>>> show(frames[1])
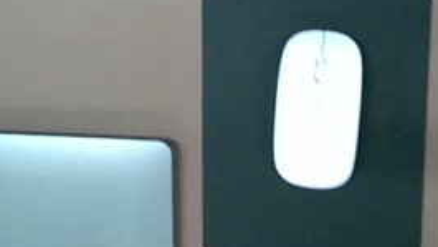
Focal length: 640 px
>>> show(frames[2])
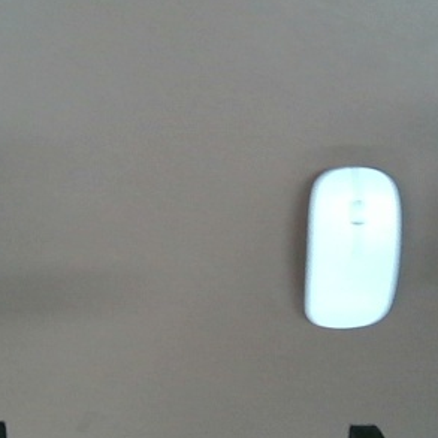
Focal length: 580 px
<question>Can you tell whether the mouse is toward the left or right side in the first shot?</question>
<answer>right</answer>
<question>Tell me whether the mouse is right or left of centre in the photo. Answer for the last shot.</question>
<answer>right</answer>
